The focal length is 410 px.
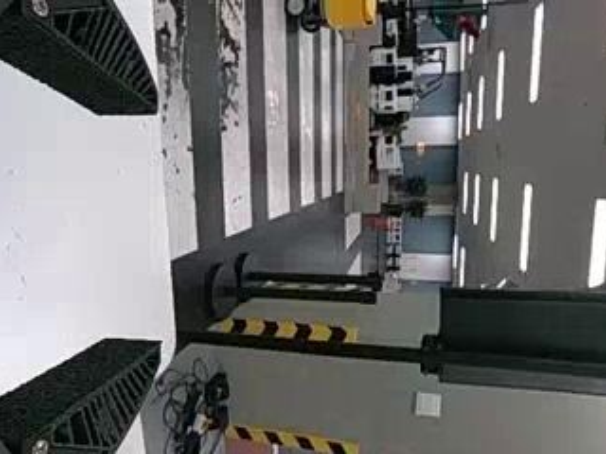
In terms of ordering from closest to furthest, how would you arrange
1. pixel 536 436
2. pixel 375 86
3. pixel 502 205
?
pixel 536 436 → pixel 502 205 → pixel 375 86

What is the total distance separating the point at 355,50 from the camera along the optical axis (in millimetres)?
6737

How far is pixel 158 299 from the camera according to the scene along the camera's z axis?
0.538 metres

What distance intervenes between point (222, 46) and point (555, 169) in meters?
4.138

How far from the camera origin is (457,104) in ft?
43.064

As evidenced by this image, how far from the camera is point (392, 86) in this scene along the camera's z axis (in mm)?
8581

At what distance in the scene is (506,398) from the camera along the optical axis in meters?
1.997

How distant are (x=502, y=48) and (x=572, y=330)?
7.796 meters

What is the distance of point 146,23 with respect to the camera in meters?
0.501

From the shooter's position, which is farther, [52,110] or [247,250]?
[247,250]

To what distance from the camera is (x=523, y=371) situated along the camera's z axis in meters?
1.280

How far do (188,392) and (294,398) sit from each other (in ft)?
1.950

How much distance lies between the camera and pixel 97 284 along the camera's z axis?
433mm

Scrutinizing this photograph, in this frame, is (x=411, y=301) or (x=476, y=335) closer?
(x=476, y=335)

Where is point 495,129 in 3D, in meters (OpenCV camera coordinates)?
(3.832, -1.947, 8.062)

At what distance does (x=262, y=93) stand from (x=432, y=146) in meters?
11.648

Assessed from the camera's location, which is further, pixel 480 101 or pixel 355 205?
pixel 480 101

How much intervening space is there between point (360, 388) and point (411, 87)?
8312mm

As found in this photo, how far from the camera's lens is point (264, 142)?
118.06 inches

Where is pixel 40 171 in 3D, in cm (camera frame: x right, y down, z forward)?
(-23.1, -4.9, 36.5)

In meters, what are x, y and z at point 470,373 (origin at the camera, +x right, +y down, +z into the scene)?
(0.561, 0.491, 1.357)

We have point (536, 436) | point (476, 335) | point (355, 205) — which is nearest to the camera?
point (476, 335)

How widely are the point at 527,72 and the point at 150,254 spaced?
22.262 feet
